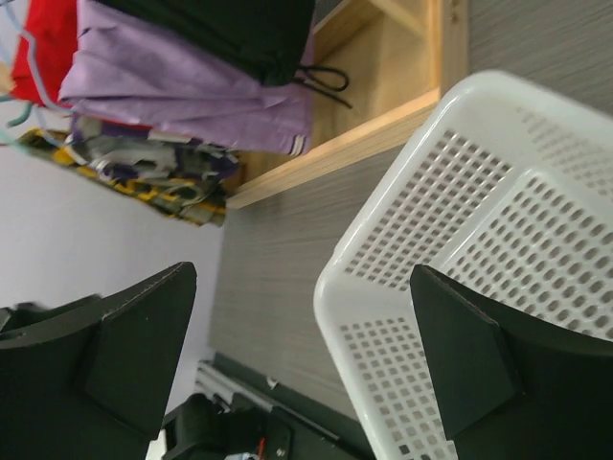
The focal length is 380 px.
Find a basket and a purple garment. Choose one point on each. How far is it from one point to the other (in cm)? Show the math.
Basket: pixel (494, 196), depth ~ 34.4 cm
Purple garment: pixel (135, 74), depth ~ 38.2 cm
Offset across the image ~ 37.3 cm
Depth offset = 38.2 - 34.4 = 3.8 cm
Straight-line distance = sqrt(offset across the image**2 + depth offset**2) = sqrt(37.3**2 + 3.8**2) = 37.5 cm
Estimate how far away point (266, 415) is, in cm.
59.2
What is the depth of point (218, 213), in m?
0.664
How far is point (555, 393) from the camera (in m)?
0.062
